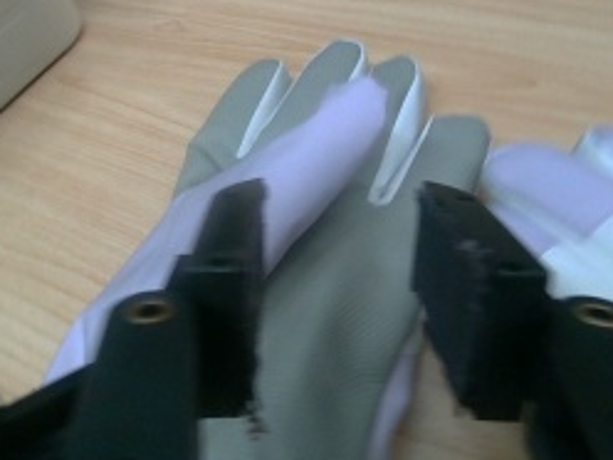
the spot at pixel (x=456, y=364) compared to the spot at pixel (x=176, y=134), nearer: the spot at pixel (x=456, y=364)
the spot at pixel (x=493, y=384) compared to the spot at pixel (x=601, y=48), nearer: the spot at pixel (x=493, y=384)
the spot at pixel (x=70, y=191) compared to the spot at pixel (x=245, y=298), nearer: the spot at pixel (x=245, y=298)
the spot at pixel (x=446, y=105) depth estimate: 23.9 cm
